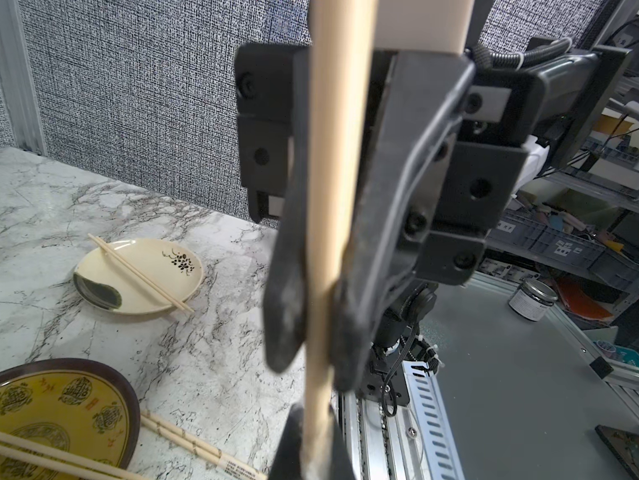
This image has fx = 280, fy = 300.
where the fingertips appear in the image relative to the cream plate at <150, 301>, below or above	below
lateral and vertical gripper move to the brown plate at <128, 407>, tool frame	left 155 millimetres, down 133 millimetres
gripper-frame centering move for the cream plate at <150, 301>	left 196 millimetres, down 120 millimetres
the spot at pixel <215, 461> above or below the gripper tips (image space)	below
